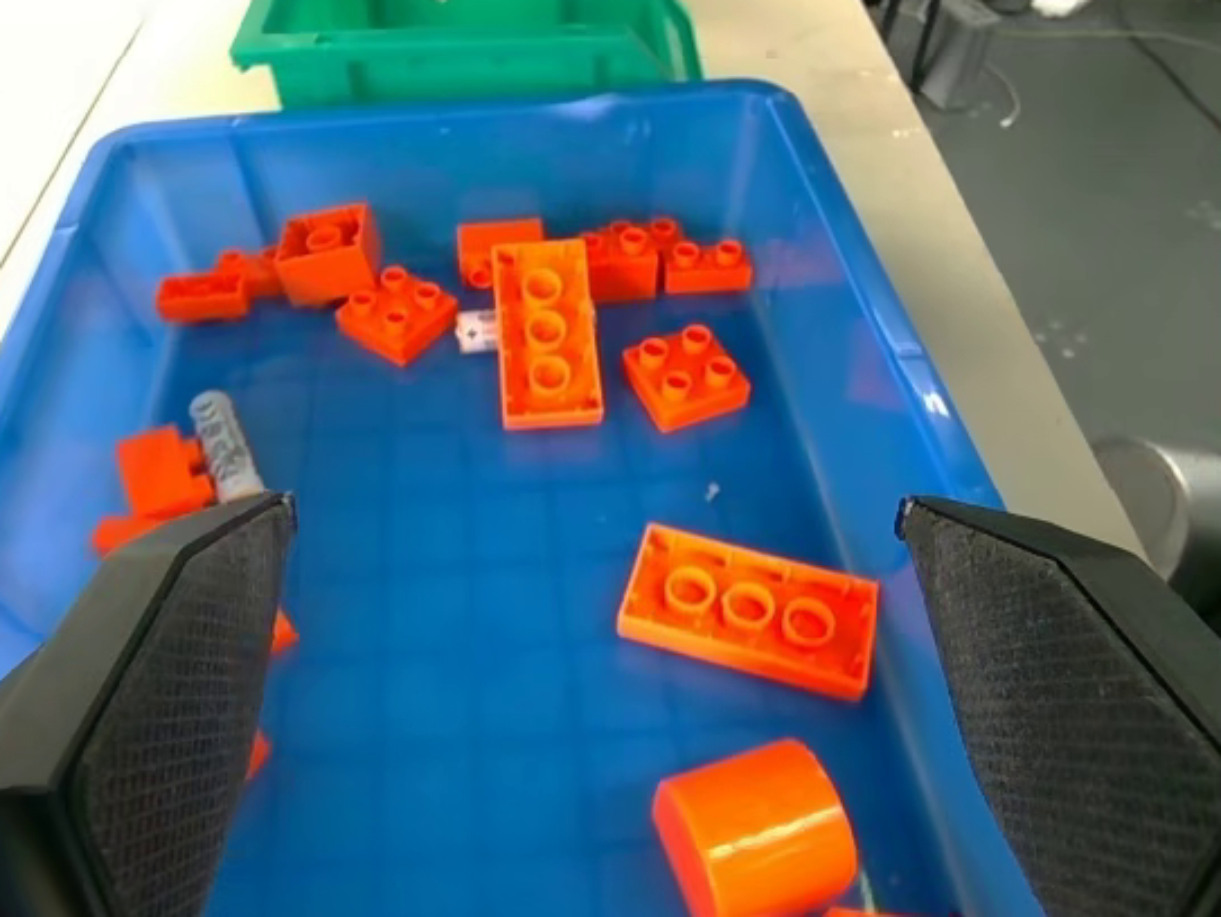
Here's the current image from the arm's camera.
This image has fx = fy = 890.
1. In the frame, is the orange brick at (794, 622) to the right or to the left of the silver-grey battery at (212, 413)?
right
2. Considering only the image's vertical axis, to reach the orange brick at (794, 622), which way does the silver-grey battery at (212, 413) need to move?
down
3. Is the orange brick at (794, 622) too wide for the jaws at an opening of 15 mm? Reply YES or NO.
YES
